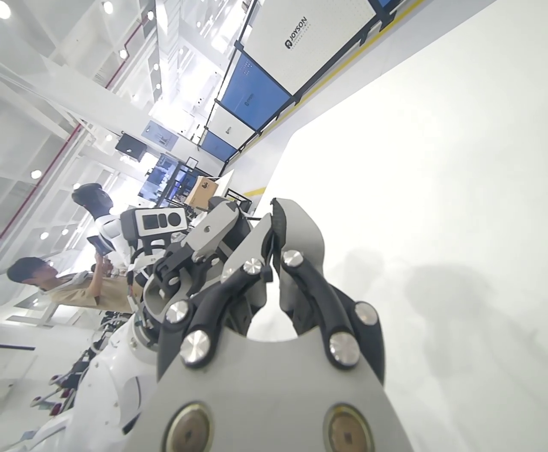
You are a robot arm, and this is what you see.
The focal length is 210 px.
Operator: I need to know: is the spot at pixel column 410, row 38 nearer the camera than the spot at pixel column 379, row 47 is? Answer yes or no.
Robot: Yes
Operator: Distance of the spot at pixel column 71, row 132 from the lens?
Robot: 15.4 ft
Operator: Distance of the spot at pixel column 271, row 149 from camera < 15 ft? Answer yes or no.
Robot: Yes
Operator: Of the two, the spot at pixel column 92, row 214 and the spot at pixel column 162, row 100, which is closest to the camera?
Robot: The spot at pixel column 92, row 214
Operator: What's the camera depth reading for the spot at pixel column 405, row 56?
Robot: 4.3 ft
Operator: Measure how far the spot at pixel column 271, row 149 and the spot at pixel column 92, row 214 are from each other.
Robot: 7.0 ft
